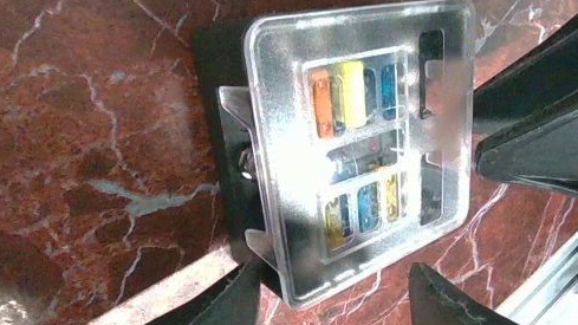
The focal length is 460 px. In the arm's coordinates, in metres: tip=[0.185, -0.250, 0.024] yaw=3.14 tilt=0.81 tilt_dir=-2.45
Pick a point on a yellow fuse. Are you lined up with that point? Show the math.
Yellow fuse: at (351, 70)
Where the gripper would land if it went straight down: (316, 266)
Error right in the picture ~ 0.011 m
Error up in the picture ~ 0.061 m
Picture right, in the arm's axes = (cos(yaw), sin(yaw)) = (cos(3.14), sin(3.14)) = (-1.000, 0.002)
Picture up, in the arm's axes = (-sin(yaw), cos(yaw)) = (-0.002, -1.000)
Move = error right * picture right + error up * picture up = 0.011 * (-1.000, 0.002) + 0.061 * (-0.002, -1.000) = (-0.011, -0.061) m
Target = tip + move = (0.185, -0.250) + (-0.011, -0.061) = (0.174, -0.311) m
Length of the move = sqrt((-0.011)**2 + (-0.061)**2) = 0.062 m
Lined up (within 0.02 m)? 0.062 >= 0.02, so no
